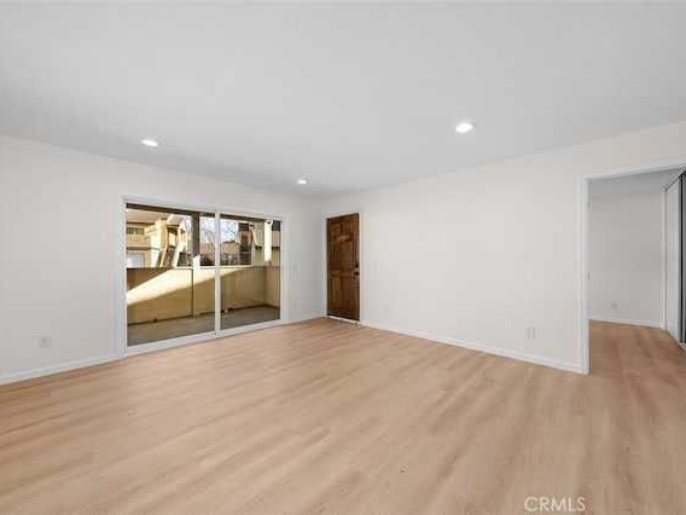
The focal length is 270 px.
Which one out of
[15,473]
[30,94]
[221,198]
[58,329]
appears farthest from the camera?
[221,198]

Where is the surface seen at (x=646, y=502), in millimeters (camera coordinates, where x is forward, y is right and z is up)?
(1359, 1502, -1210)

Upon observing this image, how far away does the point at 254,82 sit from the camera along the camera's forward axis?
6.10ft

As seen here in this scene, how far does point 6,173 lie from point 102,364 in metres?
2.18

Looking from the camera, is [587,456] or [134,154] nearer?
[587,456]

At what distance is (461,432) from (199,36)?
2936 millimetres

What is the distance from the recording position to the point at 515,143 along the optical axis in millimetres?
2875

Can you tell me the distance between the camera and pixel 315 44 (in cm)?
153

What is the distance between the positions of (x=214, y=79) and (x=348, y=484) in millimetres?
2597

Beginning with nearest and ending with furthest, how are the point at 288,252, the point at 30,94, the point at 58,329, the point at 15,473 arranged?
the point at 15,473
the point at 30,94
the point at 58,329
the point at 288,252

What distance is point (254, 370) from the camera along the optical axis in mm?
2960

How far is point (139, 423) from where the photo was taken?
199 cm

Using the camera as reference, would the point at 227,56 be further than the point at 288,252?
No

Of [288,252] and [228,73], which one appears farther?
[288,252]

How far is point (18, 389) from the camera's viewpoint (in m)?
2.50

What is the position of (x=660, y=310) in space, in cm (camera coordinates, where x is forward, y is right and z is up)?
(473, 545, -90)

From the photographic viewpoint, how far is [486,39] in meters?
1.49

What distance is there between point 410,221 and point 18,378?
494 cm

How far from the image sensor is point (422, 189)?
4.19 m

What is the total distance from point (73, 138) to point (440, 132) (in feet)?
12.0

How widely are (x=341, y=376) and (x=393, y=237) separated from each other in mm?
2509

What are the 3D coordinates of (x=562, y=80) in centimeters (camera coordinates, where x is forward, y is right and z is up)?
(184, 147, 119)

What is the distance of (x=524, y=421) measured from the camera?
2034 millimetres
